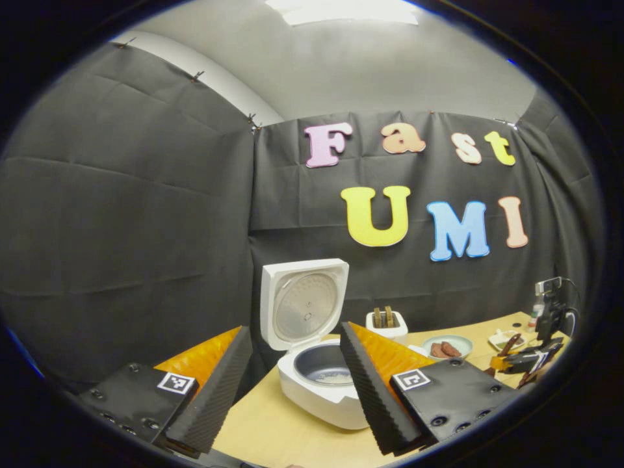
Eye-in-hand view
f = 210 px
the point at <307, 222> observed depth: 1064 millimetres.
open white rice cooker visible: 1.
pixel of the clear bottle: Not in view.
